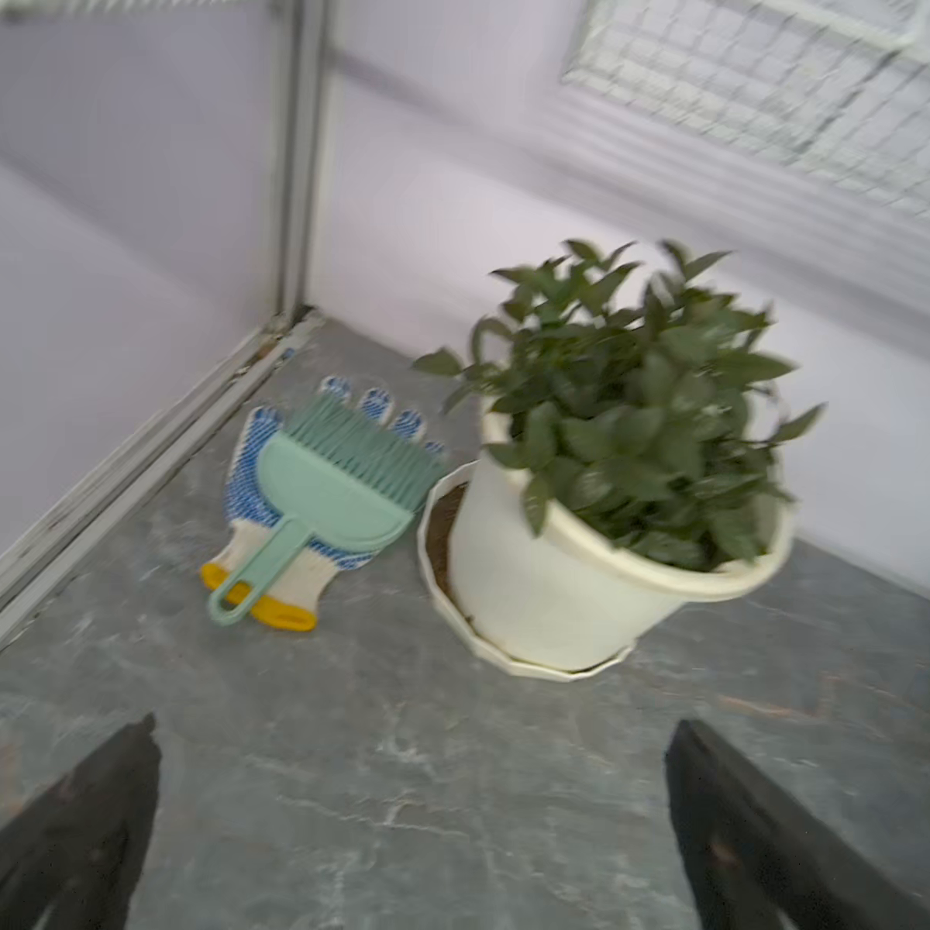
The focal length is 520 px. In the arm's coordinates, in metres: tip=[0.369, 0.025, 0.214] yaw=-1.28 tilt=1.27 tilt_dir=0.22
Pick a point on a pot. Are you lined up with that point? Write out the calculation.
Pot: at (559, 580)
Spot straight below the gripper: (289, 913)
Gap right in the image ~ 0.105 m
Gap up in the image ~ 0.111 m
Image right, in the arm's axes = (cos(yaw), sin(yaw)) = (cos(-1.28), sin(-1.28)) = (0.287, -0.958)
Image up, in the arm's axes = (-sin(yaw), cos(yaw)) = (0.958, 0.287)
Move = gap right * image right + gap up * image up = 0.105 * (0.287, -0.958) + 0.111 * (0.958, 0.287) = (0.136, -0.069) m
Target = tip + move = (0.369, 0.025) + (0.136, -0.069) = (0.505, -0.044) m
Length of the move = sqrt(0.136**2 + (-0.069)**2) = 0.153 m
Lined up (within 0.02 m)? 0.153 >= 0.02, so no
